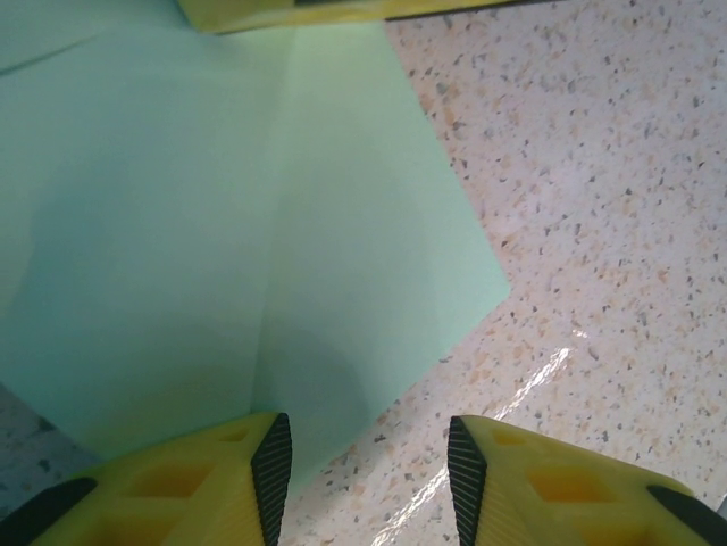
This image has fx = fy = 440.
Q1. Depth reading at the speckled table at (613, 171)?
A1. Roughly 0.136 metres from the viewpoint.

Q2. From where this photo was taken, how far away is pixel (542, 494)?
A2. That's 0.069 metres.

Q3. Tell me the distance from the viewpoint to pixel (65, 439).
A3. Depth: 0.078 metres.

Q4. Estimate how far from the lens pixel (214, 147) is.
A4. Approximately 0.084 metres.

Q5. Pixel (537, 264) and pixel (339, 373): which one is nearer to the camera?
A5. That would be pixel (339, 373).

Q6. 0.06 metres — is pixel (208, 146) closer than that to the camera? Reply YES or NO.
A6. NO

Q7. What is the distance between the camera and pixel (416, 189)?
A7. I'd estimate 0.105 metres.

